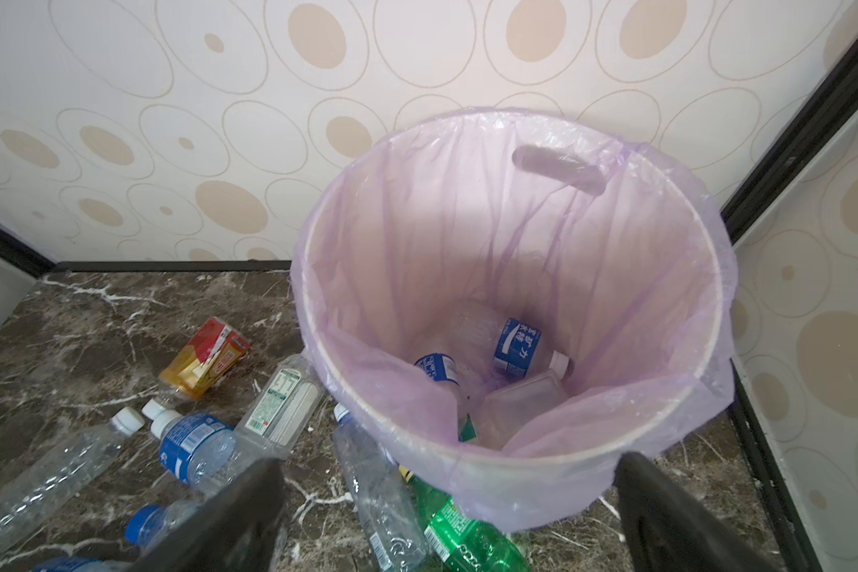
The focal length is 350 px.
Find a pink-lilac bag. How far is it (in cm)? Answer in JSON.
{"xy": [490, 227], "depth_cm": 39.3}
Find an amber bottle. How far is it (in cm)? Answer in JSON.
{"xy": [205, 358], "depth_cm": 46.0}
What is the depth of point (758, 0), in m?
0.317
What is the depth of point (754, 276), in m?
0.493
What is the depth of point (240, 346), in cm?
49.5
